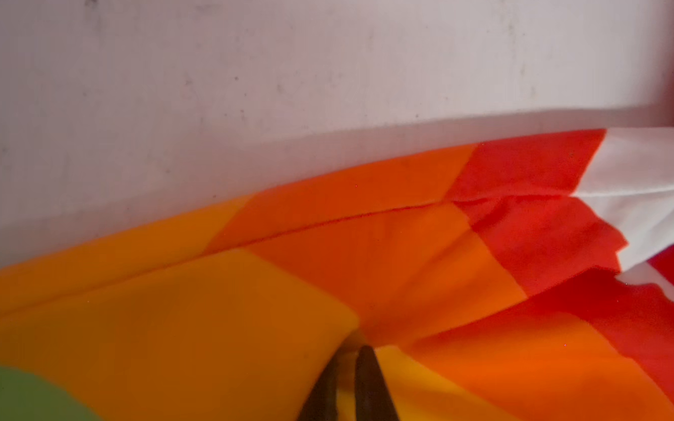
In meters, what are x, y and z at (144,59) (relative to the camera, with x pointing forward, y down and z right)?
(0.077, -0.034, -0.045)

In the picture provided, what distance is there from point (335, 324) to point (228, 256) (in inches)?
1.31

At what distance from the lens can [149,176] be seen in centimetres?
8.1

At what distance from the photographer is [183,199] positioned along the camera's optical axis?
0.276 feet

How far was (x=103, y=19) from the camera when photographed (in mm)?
74

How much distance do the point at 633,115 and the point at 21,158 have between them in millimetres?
185

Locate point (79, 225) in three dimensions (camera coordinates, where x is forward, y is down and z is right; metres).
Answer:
(0.079, 0.003, -0.059)

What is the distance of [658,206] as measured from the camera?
115mm

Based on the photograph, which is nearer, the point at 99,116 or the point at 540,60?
the point at 99,116

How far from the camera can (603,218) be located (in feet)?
0.36

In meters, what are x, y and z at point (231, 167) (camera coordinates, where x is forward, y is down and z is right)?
(0.086, -0.011, -0.027)

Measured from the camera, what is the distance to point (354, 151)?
0.09 meters

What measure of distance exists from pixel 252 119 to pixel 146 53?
28 mm

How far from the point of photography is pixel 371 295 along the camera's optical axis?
97mm

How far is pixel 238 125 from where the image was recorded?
85 mm

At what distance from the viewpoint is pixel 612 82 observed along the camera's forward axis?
117mm

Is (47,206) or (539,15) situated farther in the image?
(539,15)

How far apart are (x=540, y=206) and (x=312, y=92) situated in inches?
3.05

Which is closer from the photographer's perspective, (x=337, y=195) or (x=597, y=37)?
(x=337, y=195)

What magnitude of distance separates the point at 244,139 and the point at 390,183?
42 mm

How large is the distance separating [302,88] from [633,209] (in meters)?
0.12
